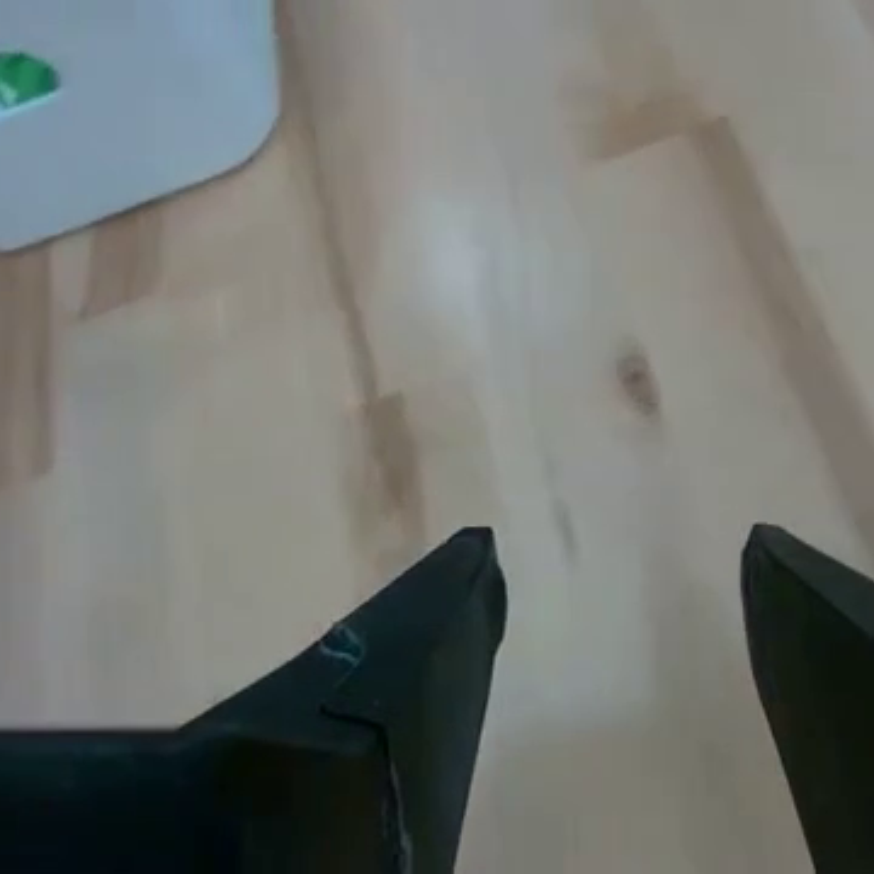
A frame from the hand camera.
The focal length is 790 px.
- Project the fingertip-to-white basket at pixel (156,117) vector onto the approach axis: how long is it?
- 15 cm
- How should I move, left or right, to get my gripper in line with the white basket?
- left
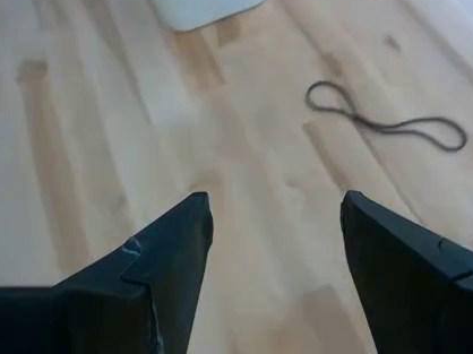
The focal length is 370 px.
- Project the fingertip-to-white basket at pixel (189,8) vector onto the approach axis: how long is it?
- 32 cm
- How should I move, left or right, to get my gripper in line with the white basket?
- left
